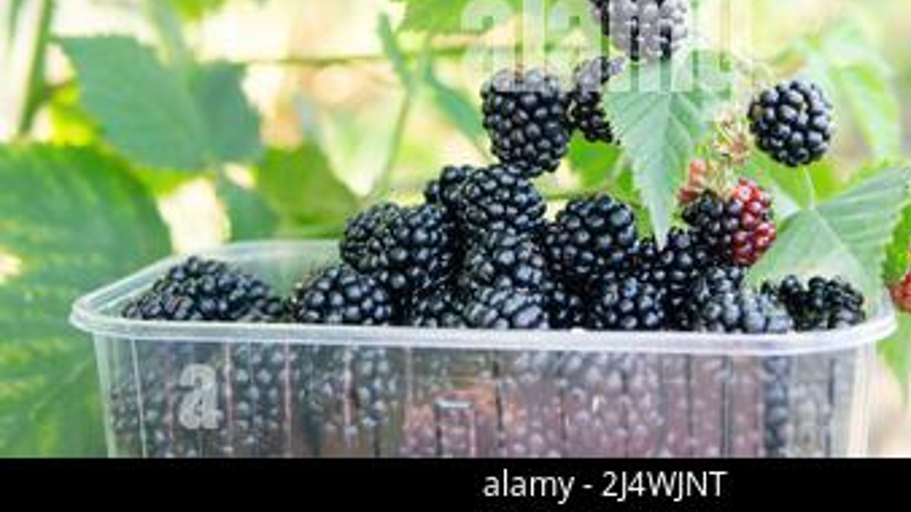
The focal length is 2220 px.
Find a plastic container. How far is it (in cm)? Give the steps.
Position in the image: (462, 389)
Edge pixels: (98, 365), (866, 405)
Size in the image = sqrt((866 - 98)^2 + (405 - 365)^2) = 769 px
Actual size ≈ 15.7 cm
Depth = focal length * actual size / size in the image = 2220 * 15.7 / 769 = 45.3 cm
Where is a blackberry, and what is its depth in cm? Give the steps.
Position in the image: (206, 295)
Edge pixels: (128, 303), (273, 295)
Size in the image = sqrt((273 - 128)^2 + (303 - 295)^2) = 145 px
Actual size ≈ 3.2 cm
Depth = focal length * actual size / size in the image = 2220 * 3.2 / 145 = 49.0 cm
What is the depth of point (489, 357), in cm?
45.0
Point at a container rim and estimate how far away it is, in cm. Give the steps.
Position in the image: (432, 338)
Edge pixels: (76, 305), (893, 330)
Size in the image = sqrt((893 - 76)^2 + (330 - 305)^2) = 817 px
Actual size ≈ 17.6 cm
Depth = focal length * actual size / size in the image = 2220 * 17.6 / 817 = 47.8 cm
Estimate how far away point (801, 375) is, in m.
0.449
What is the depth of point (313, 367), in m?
0.459
